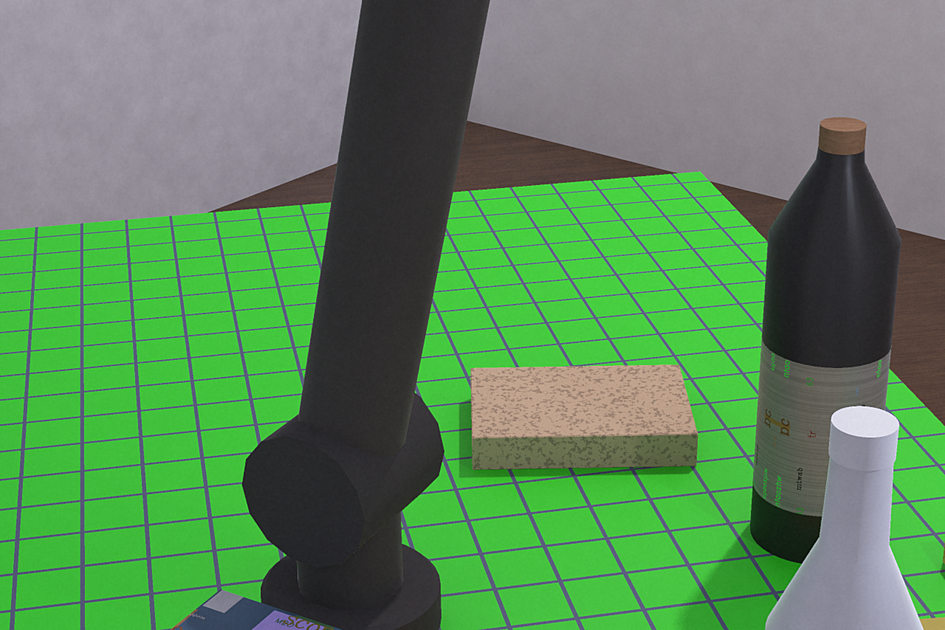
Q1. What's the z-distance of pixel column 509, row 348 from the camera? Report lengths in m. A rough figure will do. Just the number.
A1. 1.6

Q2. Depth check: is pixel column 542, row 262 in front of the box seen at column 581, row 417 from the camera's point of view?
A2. No

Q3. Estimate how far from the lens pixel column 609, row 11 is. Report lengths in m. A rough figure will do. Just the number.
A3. 4.3

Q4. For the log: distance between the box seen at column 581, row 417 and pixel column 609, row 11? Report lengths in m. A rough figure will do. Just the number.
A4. 3.1

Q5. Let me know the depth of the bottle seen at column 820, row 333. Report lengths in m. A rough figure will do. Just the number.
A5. 1.2

